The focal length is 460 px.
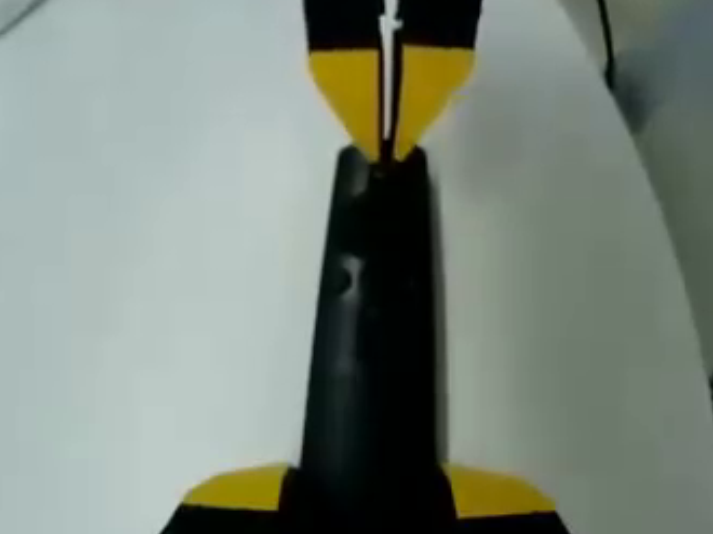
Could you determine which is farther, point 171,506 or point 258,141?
point 258,141

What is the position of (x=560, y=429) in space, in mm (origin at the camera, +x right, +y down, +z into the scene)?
(64, 52, 129)

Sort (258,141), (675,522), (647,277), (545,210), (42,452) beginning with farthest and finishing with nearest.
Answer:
1. (258,141)
2. (545,210)
3. (647,277)
4. (42,452)
5. (675,522)

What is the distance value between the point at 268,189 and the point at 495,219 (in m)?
0.09

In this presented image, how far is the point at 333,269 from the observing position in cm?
15.0

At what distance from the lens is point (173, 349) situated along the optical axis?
0.15m

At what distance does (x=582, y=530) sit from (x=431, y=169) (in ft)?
0.49

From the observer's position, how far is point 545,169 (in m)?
0.19

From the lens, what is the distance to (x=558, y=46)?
0.25 meters

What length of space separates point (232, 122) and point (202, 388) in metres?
0.13

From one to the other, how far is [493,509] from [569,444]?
0.218 feet

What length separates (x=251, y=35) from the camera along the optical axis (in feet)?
0.87

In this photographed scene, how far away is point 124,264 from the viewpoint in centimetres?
17.2

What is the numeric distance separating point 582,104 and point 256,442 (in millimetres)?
221

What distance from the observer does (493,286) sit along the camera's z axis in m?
0.16

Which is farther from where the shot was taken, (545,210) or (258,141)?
(258,141)

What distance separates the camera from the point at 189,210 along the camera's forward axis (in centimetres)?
18.5

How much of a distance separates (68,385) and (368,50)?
0.510 ft

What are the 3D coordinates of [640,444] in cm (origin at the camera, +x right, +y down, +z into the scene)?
(9.2, 6.0, 12.2)

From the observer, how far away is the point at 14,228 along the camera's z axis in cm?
18.8

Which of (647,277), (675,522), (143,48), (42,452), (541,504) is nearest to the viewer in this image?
(541,504)

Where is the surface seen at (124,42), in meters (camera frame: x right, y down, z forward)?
(-0.177, -0.166, 0.283)

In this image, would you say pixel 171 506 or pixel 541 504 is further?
pixel 171 506
